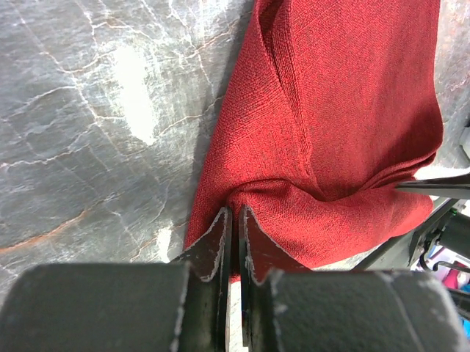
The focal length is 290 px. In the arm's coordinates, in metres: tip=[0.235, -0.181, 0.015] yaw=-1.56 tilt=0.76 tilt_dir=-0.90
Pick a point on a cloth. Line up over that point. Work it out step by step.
Cloth: pixel (330, 120)
Spot straight below the gripper: (224, 204)
Offset right in the image ~ 0.084 m
Offset up in the image ~ 0.034 m
Image right, in the arm's axes = (cos(yaw), sin(yaw)) = (cos(-1.56), sin(-1.56)) = (0.011, -1.000)
Image up, in the arm's axes = (-sin(yaw), cos(yaw)) = (1.000, 0.011)
Move = offset right * image right + offset up * image up = 0.084 * (0.011, -1.000) + 0.034 * (1.000, 0.011) = (0.035, -0.084) m
New position = tip + move = (0.235, -0.181) + (0.035, -0.084) = (0.270, -0.265) m
Length of the move = sqrt(0.035**2 + (-0.084)**2) = 0.091 m
Lined up to begin with (within 0.02 m)? 0.091 >= 0.02, so no
